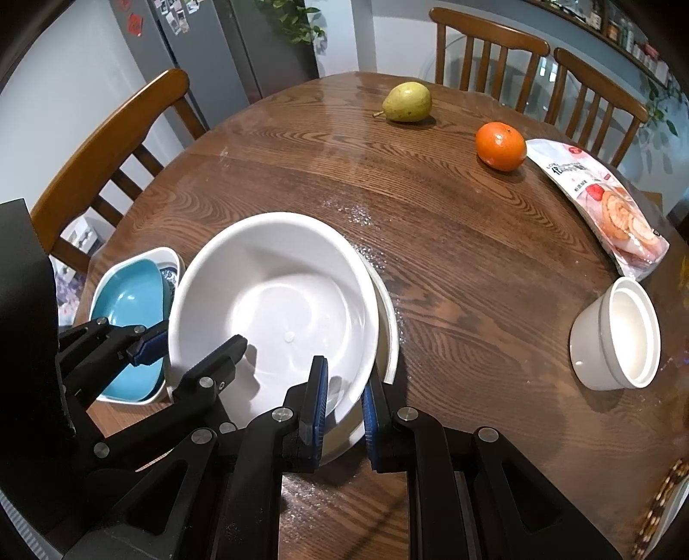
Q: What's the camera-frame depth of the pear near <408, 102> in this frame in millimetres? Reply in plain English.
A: The distance from the camera to the pear near <408, 102> is 249 mm.
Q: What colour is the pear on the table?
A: Yellowish green
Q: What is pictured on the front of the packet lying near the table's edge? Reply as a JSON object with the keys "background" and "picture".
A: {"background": "mostly white and pink", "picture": "round, swirled pastry-like food with something red beside it"}
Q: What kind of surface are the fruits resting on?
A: A brown wooden dining table
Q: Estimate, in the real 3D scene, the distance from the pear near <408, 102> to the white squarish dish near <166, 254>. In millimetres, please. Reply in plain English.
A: Between the pear near <408, 102> and the white squarish dish near <166, 254>, the distance is 314 mm.
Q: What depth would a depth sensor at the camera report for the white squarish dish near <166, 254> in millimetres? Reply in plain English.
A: The camera is separated from the white squarish dish near <166, 254> by 209 mm.
